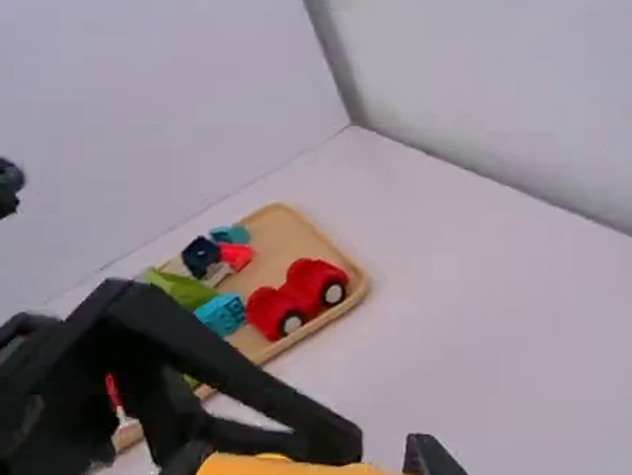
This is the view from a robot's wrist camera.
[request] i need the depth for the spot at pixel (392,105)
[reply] Close to 77.8 cm.
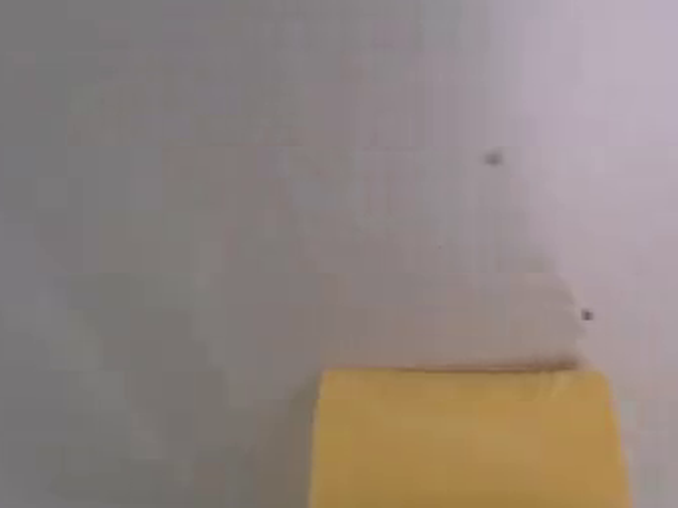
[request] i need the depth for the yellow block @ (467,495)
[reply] Close to 7.0 cm.
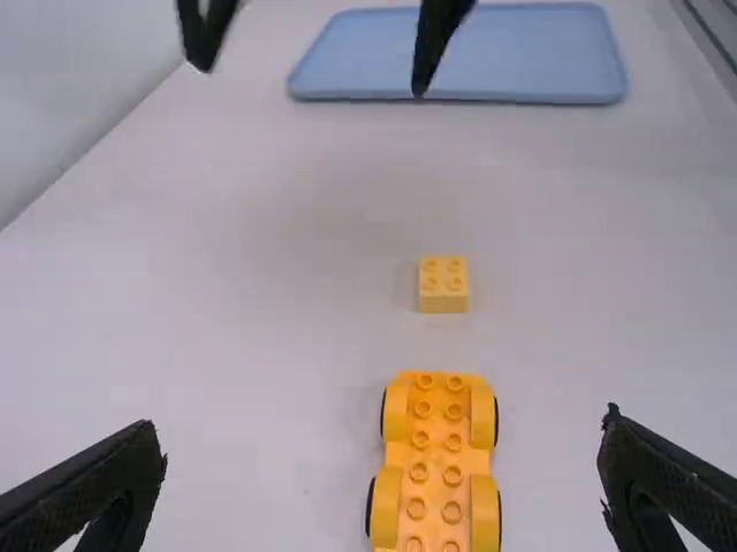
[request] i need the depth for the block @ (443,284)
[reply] Close to 29.7 cm.
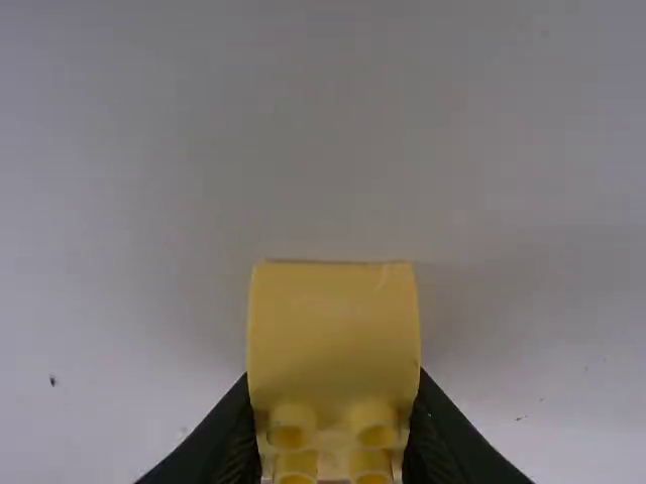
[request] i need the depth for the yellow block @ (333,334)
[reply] Close to 7.3 cm.
